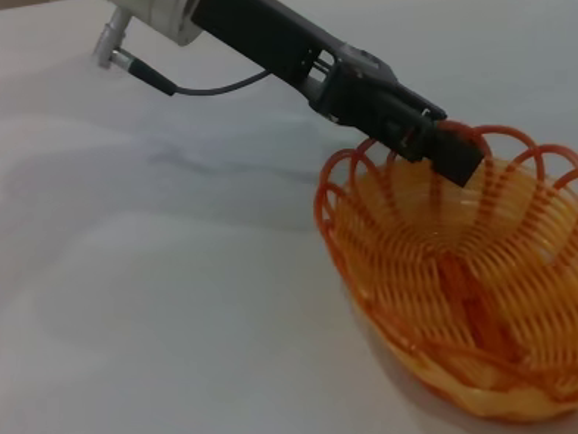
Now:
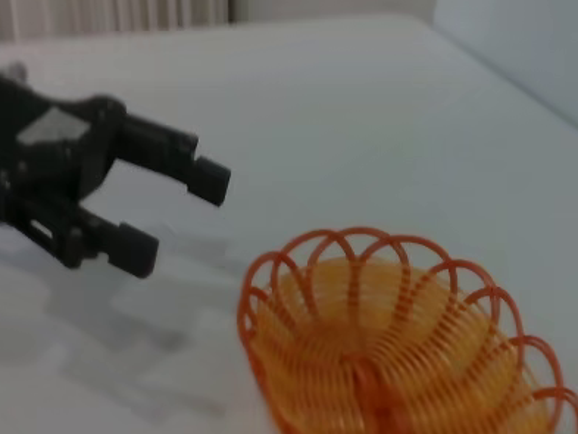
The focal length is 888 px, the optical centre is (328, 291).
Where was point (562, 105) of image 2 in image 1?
out of view
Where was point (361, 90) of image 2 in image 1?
[439, 11]
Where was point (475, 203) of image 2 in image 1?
[564, 105]
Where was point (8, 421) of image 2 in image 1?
[99, 328]
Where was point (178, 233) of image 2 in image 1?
[258, 154]
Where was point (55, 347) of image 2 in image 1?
[141, 262]
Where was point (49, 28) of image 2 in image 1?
out of view
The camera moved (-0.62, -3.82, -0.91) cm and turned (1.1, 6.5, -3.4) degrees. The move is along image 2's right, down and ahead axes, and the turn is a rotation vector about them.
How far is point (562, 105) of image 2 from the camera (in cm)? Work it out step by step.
In image 1: out of view, so can't triangulate
Depth by eye ≈ 66.2 cm
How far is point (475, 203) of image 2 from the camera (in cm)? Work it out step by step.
In image 1: (564, 105)
Lens distortion: small
Without the rotation = (564, 105) rotated by (-1.1, -6.5, 3.4) degrees = (468, 138)
Disparity in y = 138 − 203 = -65 px
Pixels from centre = 138 − 291 = -153 px
Depth = (focal length × move down − pixels from centre × move ahead) / disparity = (888 × (-3.82) − (-153) × (-0.91)) / (-65) = (-3392.16 − 139.23) / (-65) = -3531.39 / (-65) = 54.3 cm
